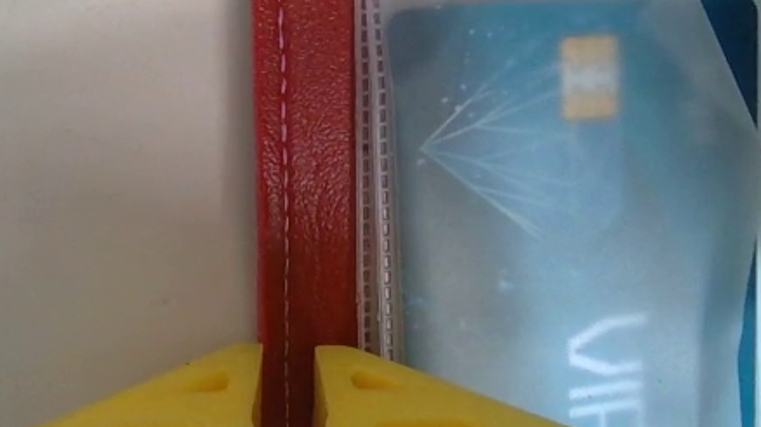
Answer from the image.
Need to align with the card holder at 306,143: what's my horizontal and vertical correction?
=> Right by 0.2 centimetres, up by 3.1 centimetres.
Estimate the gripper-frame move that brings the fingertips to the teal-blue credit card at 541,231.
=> Right by 3.6 centimetres, up by 1.6 centimetres, forward by 1.2 centimetres.
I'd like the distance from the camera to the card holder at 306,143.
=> 9.0 centimetres.
